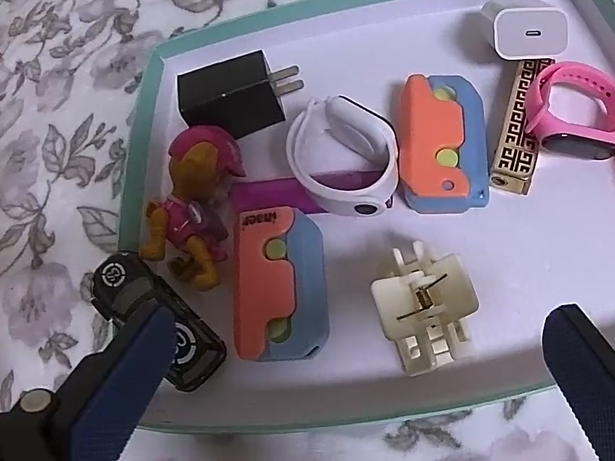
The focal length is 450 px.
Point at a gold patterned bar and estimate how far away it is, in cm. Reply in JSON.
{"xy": [515, 131], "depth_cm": 21.0}
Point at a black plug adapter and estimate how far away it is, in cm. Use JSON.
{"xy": [231, 92], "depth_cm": 22.3}
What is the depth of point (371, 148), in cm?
21.8
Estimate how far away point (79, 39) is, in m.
0.35
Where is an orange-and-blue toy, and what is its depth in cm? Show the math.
Location: (278, 292)
Endpoints: (232, 285), (326, 282)
Size in the image = √((326 - 232)² + (285 - 282)²) = 94 px
True size ≈ 4.3 cm
Depth = focal length × true size / size in the image = 450 × 4.3 / 94 = 20.6 cm
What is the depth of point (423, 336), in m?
0.15
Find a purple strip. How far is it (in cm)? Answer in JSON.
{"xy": [274, 193], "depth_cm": 22.3}
